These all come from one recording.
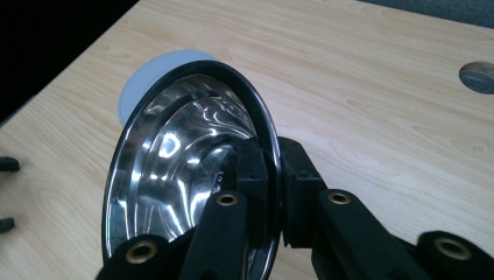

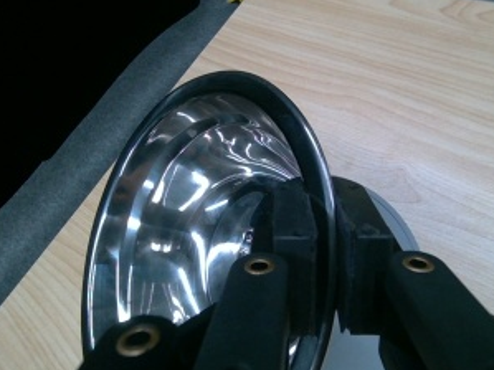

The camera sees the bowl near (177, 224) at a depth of 7.1 inches.
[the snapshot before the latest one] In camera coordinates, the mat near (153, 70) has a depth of 15.2 inches.
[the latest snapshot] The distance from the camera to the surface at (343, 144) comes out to 10.5 inches.
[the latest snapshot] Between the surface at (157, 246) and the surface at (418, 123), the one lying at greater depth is the surface at (418, 123).
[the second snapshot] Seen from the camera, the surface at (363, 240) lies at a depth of 2.9 inches.
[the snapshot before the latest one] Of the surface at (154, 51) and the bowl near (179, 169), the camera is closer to the bowl near (179, 169).
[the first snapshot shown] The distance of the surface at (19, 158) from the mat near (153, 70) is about 8.7 inches.
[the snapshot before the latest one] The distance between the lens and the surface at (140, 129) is 6.8 inches.
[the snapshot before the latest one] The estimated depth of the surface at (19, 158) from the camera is 13.7 inches.
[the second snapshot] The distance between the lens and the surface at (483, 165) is 8.8 inches.
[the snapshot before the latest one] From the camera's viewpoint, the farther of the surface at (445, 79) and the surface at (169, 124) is the surface at (445, 79).
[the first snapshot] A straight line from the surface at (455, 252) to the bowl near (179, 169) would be 5.8 inches long.
